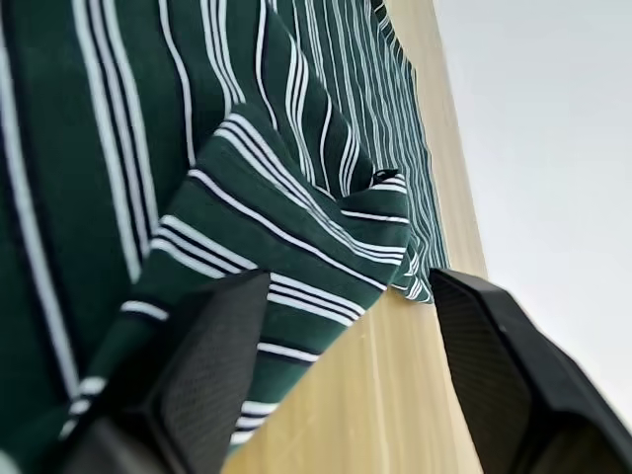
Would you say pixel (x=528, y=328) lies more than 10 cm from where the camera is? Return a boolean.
false
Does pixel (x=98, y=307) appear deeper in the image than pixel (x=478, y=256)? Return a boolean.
false
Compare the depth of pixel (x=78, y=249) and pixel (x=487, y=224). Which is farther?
pixel (x=487, y=224)
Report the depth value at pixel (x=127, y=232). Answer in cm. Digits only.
8.9
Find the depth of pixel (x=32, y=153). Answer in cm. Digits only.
7.5
